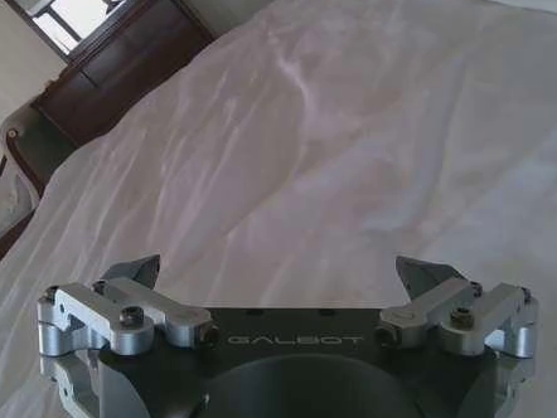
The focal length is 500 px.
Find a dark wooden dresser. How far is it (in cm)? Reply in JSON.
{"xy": [155, 38], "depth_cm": 295.3}
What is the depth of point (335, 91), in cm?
62.2
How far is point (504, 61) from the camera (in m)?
0.42
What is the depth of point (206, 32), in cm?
298.4
